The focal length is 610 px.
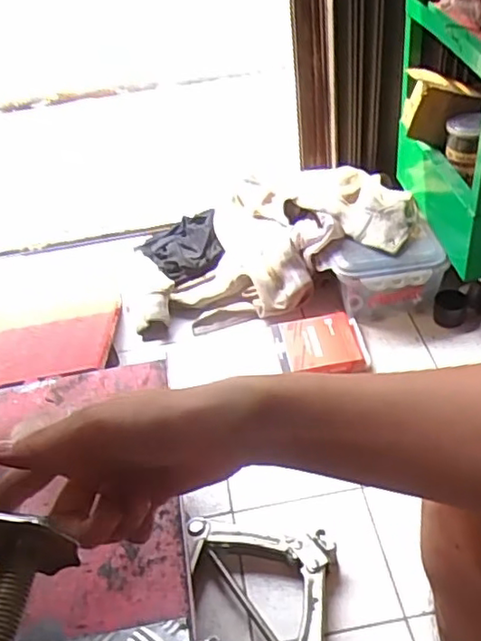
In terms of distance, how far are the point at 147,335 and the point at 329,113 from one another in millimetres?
663

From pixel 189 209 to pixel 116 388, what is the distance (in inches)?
77.70

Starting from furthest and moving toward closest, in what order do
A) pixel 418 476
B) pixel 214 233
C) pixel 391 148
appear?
pixel 391 148
pixel 214 233
pixel 418 476

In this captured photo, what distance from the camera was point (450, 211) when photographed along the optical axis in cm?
114.4

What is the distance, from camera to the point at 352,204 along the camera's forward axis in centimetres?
112.8

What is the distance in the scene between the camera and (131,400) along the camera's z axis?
30.6 cm

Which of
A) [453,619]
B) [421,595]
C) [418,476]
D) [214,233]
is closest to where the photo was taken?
[418,476]

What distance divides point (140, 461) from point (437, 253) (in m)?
0.879

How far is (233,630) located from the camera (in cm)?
76.0

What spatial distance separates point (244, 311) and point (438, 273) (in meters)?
0.359

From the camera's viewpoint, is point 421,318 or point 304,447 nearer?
point 304,447

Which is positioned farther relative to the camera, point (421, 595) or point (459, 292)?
point (459, 292)

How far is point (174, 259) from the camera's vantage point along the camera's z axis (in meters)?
1.248

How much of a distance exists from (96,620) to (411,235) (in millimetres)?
785

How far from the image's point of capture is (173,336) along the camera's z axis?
116.5 centimetres

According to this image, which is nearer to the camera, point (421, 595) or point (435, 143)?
point (421, 595)

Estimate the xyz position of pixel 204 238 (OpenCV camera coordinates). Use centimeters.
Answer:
(-7.2, -16.7, 126.8)

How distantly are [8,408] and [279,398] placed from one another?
24.69 inches

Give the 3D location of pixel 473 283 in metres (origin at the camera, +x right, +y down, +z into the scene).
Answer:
(0.415, -0.066, 1.087)

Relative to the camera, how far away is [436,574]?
0.374 meters

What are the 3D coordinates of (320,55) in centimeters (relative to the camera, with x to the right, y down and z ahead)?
(16.1, -53.1, 126.0)

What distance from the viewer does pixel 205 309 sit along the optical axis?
1184 mm

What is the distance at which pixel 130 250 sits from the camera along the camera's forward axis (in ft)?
4.441
